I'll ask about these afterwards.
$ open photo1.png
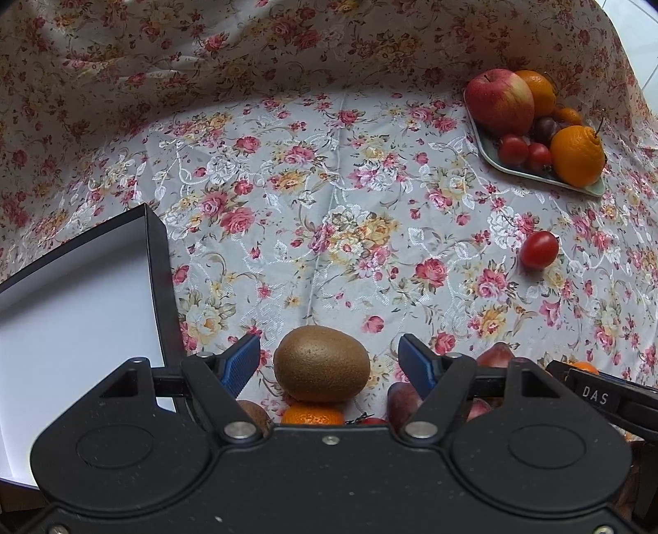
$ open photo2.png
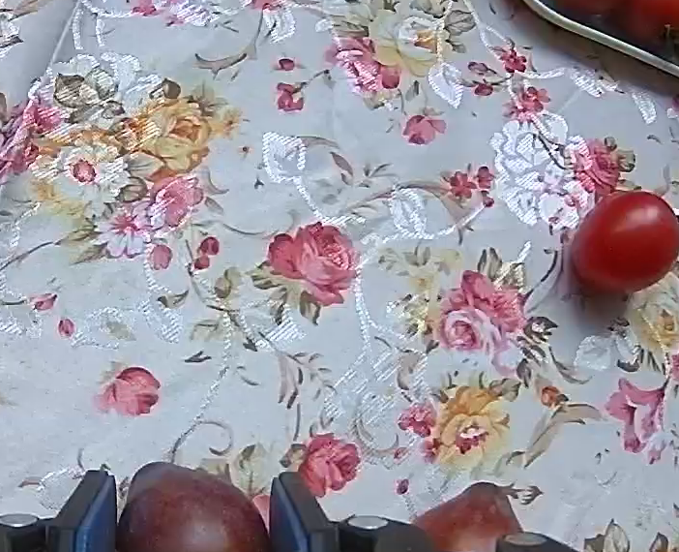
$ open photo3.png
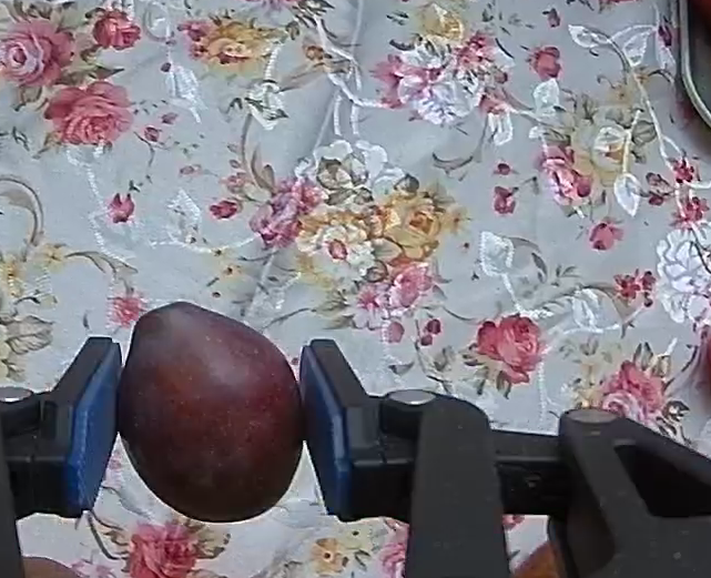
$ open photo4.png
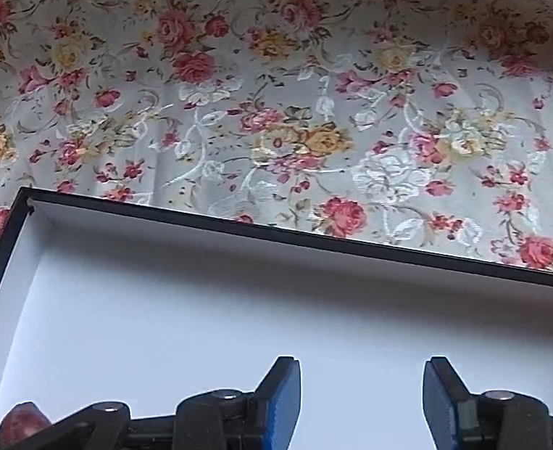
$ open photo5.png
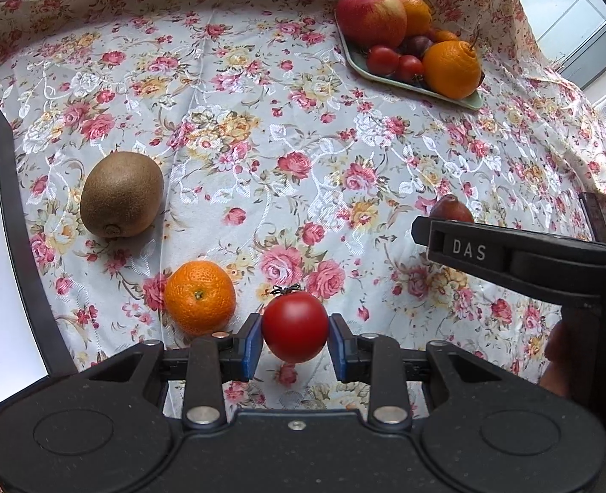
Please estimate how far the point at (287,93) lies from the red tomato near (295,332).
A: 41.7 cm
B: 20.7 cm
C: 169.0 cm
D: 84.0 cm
B
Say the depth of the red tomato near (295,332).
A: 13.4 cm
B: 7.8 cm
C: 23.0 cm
A
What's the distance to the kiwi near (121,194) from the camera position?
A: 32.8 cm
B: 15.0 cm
B
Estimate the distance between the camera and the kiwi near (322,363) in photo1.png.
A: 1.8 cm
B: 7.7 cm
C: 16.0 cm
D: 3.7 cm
C
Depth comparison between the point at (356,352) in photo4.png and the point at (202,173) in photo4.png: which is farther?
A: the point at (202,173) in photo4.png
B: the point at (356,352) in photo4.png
A
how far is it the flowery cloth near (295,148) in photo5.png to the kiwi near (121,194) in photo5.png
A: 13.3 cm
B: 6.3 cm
A
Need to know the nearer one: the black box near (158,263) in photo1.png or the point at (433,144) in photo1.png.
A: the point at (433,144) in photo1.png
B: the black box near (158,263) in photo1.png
B
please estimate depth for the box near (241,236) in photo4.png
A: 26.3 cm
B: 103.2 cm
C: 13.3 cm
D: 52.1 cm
A
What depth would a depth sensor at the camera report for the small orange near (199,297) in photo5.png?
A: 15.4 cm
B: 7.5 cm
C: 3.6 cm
A
